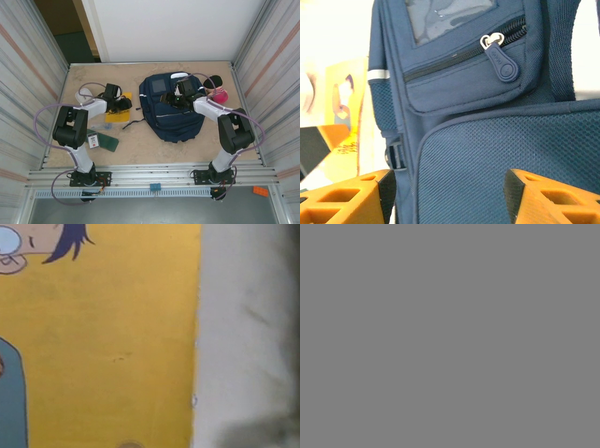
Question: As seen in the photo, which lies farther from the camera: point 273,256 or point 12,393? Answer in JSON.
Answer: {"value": "point 273,256"}

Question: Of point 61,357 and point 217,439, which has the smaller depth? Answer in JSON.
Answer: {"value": "point 61,357"}

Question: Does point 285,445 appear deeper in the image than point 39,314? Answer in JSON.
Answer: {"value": true}

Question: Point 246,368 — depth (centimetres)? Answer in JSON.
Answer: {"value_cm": 14.5}

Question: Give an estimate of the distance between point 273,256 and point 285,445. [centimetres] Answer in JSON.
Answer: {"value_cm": 6.7}

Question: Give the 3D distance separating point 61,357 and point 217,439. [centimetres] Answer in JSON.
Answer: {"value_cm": 6.2}

